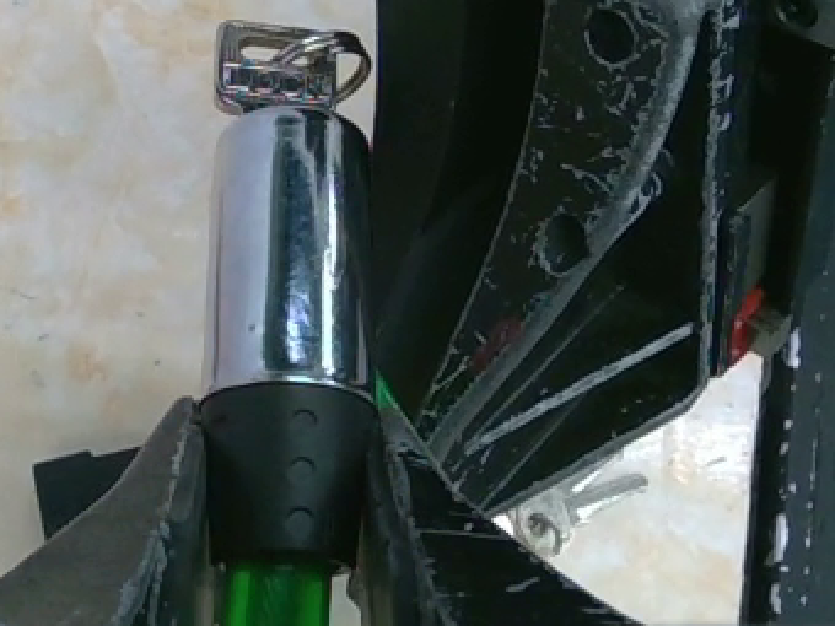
Input: Can I get the width of the cylinder at (293, 153), in cm?
Output: 1.9 cm
Input: Where along the depth axis is the cylinder at (293, 153), counting from the camera, in cm?
Output: 13.0 cm
